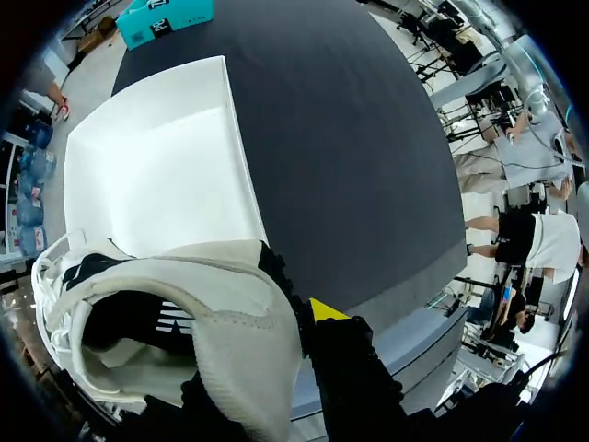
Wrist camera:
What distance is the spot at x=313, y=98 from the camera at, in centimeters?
36.2 centimeters

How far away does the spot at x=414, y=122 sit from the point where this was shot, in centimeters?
43.1 centimeters

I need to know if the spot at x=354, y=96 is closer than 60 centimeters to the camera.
yes

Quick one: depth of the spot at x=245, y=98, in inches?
13.0 inches

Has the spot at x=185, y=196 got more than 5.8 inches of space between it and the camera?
yes

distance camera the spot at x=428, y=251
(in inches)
17.5 inches

